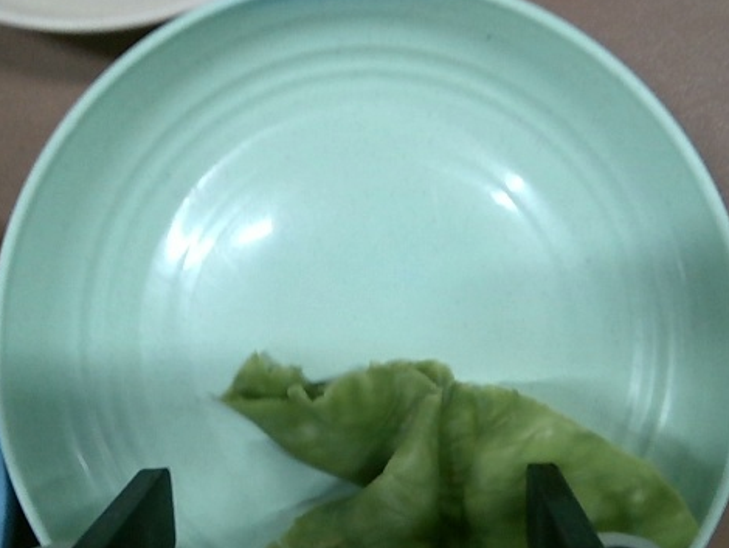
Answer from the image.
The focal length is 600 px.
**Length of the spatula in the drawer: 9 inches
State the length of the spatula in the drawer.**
9 inches

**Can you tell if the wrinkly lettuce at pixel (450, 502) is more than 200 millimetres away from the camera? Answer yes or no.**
No.

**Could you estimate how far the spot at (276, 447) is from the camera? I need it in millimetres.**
~176 millimetres.

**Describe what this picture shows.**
A wrinkled green lettuce leaf lies at the lower part of a round, pale mint green plate, with dark gripper fingertips at the bottom edge.

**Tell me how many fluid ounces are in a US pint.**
There are 16 US fluid ounces in a US pint.

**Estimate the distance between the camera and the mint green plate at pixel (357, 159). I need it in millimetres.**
~170 millimetres.

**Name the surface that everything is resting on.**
It looks like a plain brown tabletop.

